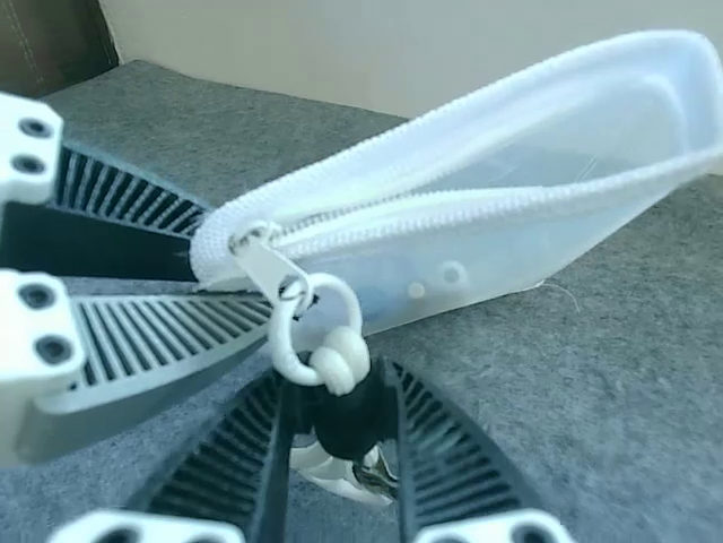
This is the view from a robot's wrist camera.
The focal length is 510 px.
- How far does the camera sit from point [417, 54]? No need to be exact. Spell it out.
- fifty-one centimetres
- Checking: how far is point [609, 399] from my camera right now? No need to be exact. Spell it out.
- twenty-five centimetres
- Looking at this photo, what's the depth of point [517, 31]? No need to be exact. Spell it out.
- forty-five centimetres
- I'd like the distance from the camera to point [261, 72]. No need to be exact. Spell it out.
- sixty-two centimetres
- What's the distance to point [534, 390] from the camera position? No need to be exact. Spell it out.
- twenty-six centimetres
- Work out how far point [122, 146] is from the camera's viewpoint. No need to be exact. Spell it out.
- forty-nine centimetres
